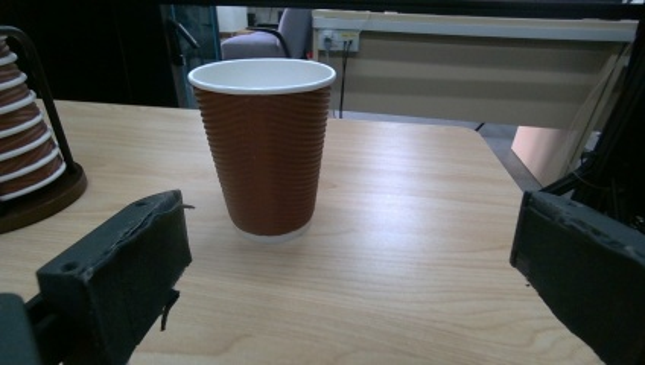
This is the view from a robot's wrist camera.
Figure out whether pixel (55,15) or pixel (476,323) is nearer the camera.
Pixel (476,323)
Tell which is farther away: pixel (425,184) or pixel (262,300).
Pixel (425,184)
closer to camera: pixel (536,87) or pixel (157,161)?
Pixel (157,161)
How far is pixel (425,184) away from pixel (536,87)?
~137.9cm
